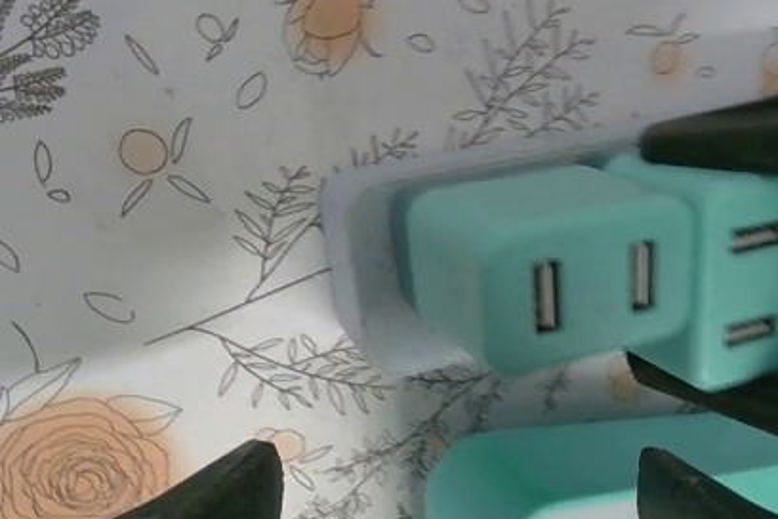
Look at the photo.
Operator: Imagine arms parked at each side of the frame. Which arm, left or right, would need to stretch more to reach the teal end plug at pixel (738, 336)?
[A] right [B] left
Robot: B
Operator: In an upside-down mirrored copy of this picture, flipped only top to bottom, which half holds the teal end plug: right or left?
[A] right [B] left
Robot: A
